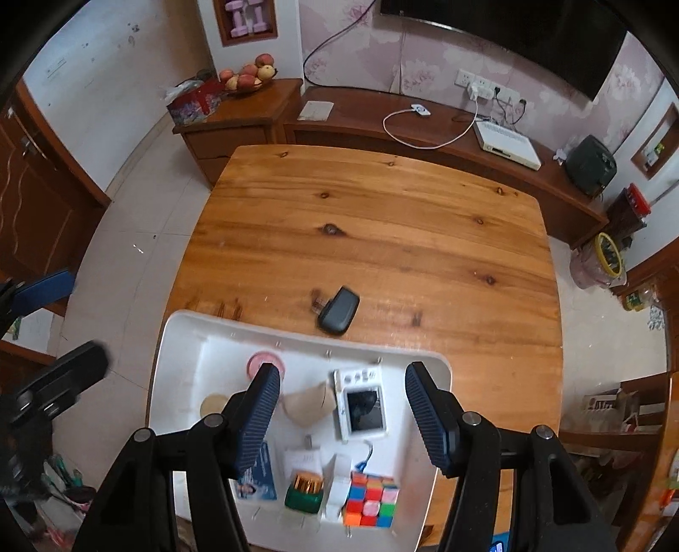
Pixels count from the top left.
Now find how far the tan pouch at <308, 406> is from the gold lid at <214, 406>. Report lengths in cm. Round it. 12
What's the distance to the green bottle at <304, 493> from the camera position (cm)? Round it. 21
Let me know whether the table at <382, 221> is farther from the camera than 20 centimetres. yes
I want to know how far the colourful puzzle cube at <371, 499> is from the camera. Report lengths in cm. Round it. 22
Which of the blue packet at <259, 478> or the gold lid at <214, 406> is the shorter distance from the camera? blue packet
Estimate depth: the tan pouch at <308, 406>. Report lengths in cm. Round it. 28
